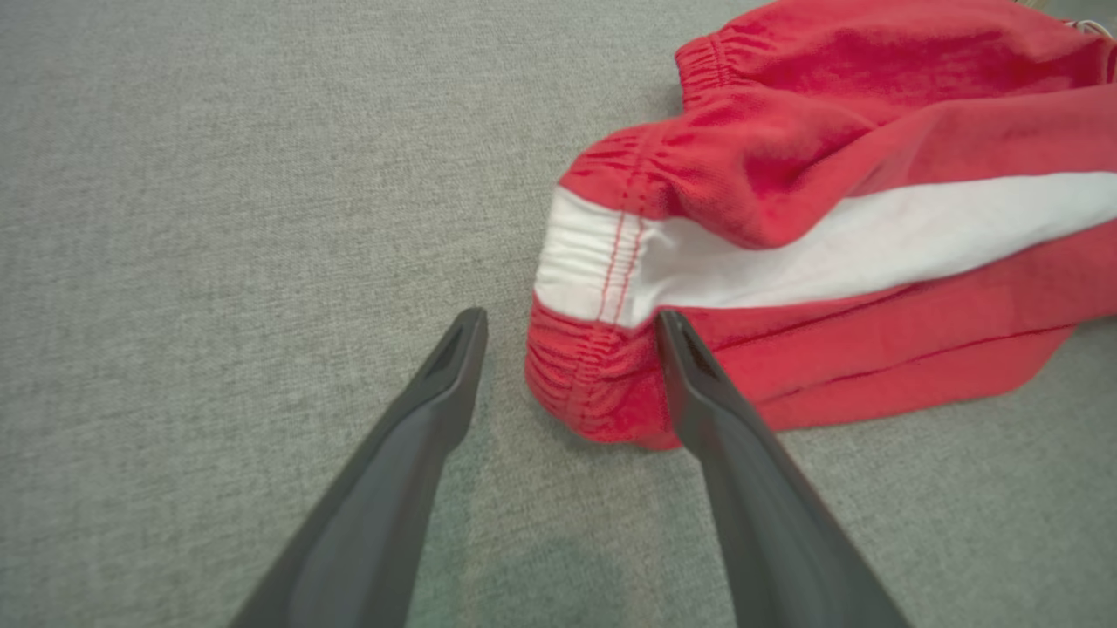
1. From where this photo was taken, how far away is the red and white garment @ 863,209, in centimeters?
Looks like 11.6 cm.
